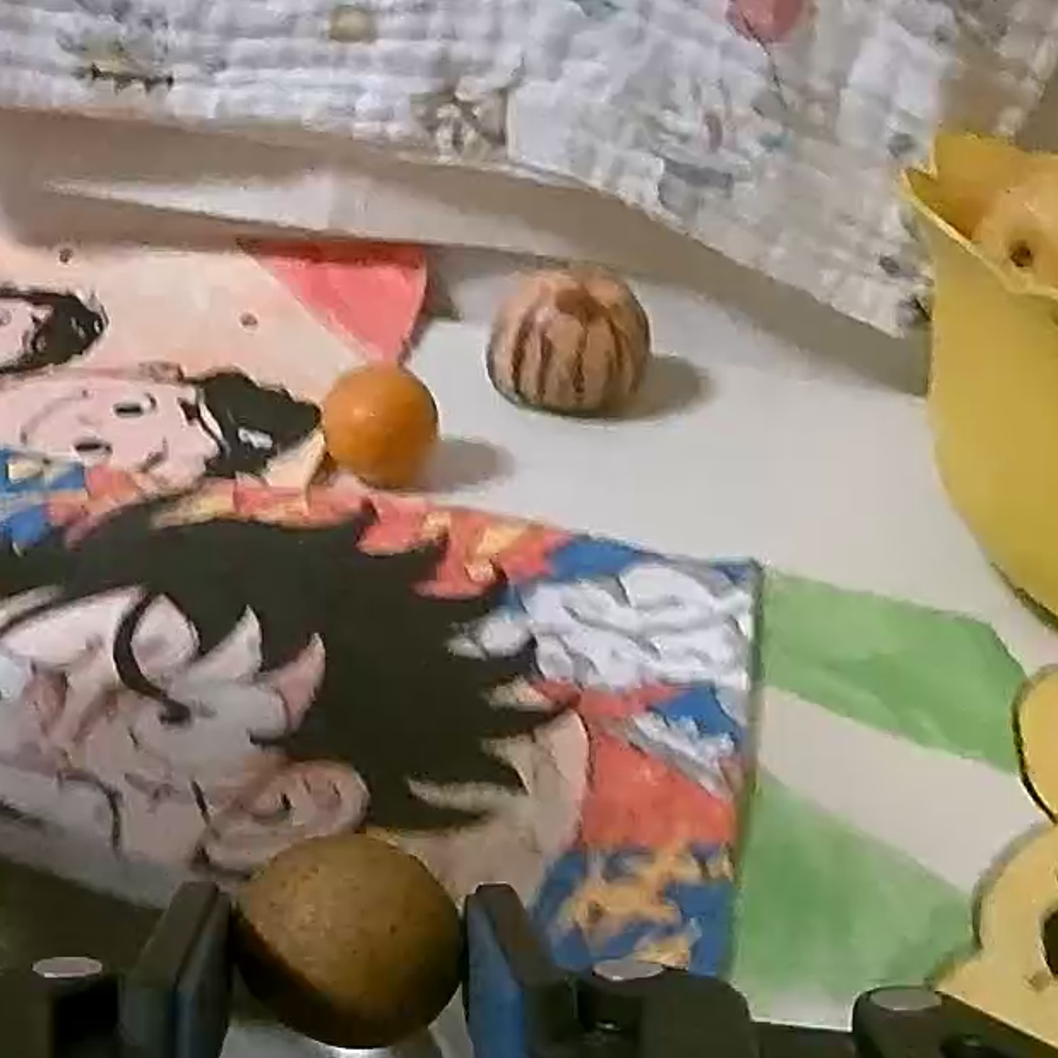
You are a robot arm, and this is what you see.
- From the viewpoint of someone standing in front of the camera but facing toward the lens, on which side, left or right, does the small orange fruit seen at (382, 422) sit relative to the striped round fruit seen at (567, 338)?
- right
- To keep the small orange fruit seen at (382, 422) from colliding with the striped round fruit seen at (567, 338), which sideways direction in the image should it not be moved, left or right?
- right
